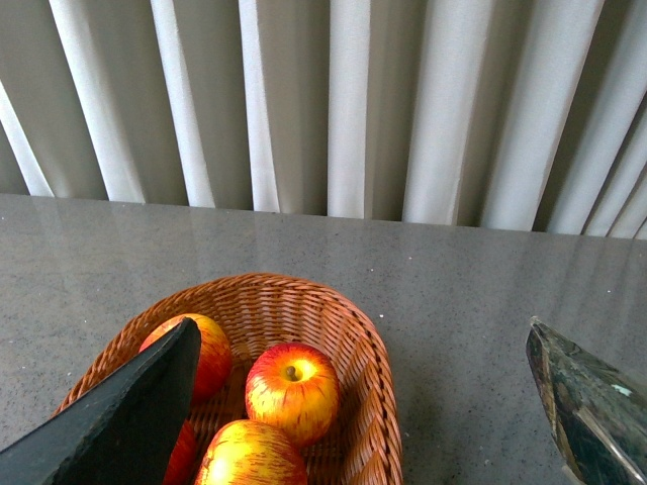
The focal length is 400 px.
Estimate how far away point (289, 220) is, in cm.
68.0
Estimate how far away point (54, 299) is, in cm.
49.8
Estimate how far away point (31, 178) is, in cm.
72.8
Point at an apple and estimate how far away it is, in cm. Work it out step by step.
Position in the image: (291, 392)
Edges: (253, 366), (335, 416)
Apparent size = √((335 − 253)² + (416 − 366)²) = 96 px
Actual size ≈ 7.0 cm
Depth = focal length × actual size ÷ apparent size = 400 × 7.0 ÷ 96 = 29.2 cm
